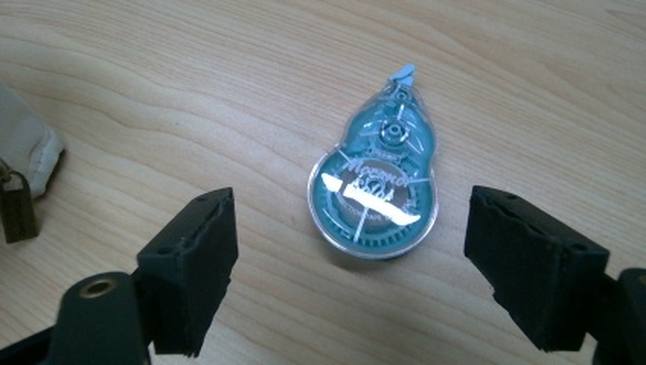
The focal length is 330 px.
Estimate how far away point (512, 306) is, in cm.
7.5
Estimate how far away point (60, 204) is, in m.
0.148
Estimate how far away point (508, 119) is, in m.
0.162
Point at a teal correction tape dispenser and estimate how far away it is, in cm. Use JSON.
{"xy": [370, 186], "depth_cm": 13.2}
